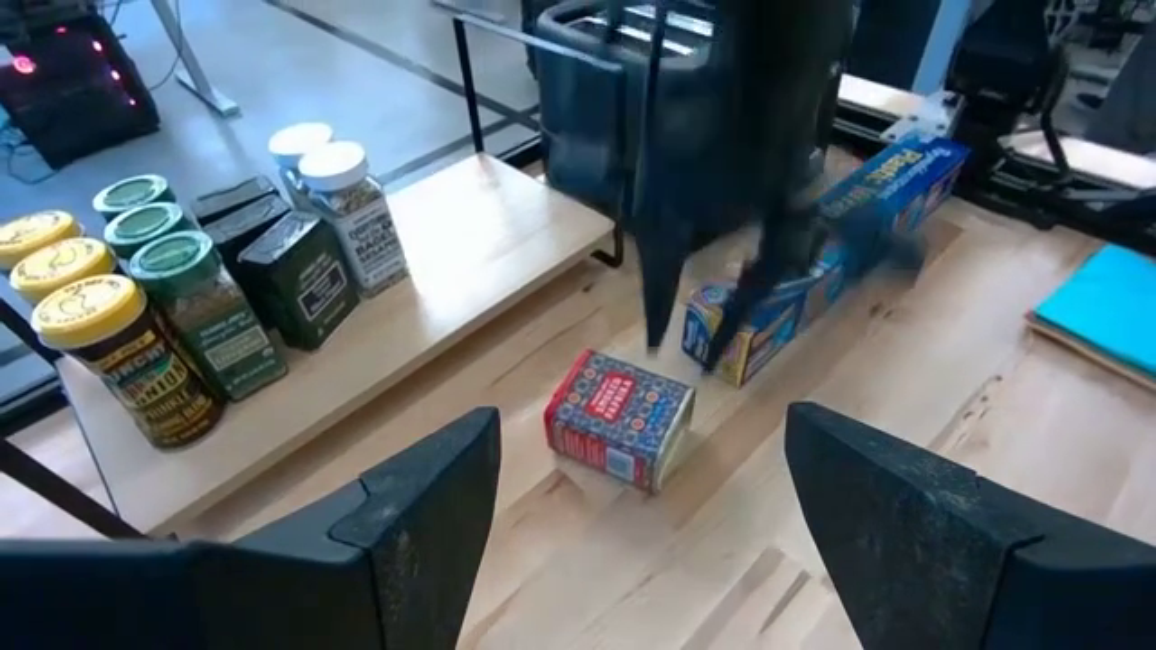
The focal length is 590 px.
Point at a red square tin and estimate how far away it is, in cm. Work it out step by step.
Location: (620, 419)
Opposite edges: (598, 471), (636, 367)
Size in pixels = sqrt((636 - 598)**2 + (471 - 367)**2) = 111 px
Physical size ~ 7.1 cm
Depth = focal length * physical size / size in pixels = 590 * 7.1 / 111 = 37.7 cm
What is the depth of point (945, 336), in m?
0.460
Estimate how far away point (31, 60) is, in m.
2.622
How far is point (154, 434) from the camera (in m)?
0.356
